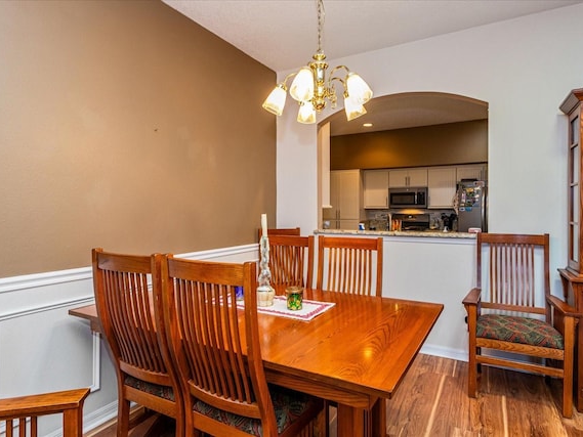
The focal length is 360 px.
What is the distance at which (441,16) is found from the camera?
2.63 m

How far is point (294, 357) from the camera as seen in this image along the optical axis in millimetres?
1241

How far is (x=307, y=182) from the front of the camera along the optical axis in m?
3.62

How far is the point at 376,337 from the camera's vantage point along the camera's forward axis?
1408mm

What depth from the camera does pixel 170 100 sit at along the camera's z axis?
8.39ft

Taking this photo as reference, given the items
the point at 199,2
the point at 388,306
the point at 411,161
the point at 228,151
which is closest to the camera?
the point at 388,306

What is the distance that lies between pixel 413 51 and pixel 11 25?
277 centimetres

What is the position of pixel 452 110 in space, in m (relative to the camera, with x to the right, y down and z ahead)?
(2.19, -1.47, 4.82)

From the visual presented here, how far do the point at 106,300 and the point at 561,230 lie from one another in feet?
9.67

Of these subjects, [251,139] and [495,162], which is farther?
[251,139]

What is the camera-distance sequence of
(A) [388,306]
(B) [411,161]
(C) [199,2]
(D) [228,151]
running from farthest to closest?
(B) [411,161], (D) [228,151], (C) [199,2], (A) [388,306]

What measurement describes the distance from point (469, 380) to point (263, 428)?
1708 mm

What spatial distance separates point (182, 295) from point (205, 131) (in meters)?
1.83

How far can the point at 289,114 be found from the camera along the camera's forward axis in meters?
3.70

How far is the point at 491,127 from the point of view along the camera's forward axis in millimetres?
2769

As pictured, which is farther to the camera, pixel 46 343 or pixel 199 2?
pixel 199 2

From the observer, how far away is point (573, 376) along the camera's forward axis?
2201 millimetres

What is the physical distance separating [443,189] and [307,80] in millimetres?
4530

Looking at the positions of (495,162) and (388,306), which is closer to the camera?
(388,306)

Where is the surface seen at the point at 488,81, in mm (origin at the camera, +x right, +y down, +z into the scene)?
(1544, -1076, 2775)

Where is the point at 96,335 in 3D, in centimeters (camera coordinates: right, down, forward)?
(-114, 68, 212)

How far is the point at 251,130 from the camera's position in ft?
11.1

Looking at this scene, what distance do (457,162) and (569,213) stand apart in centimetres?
310
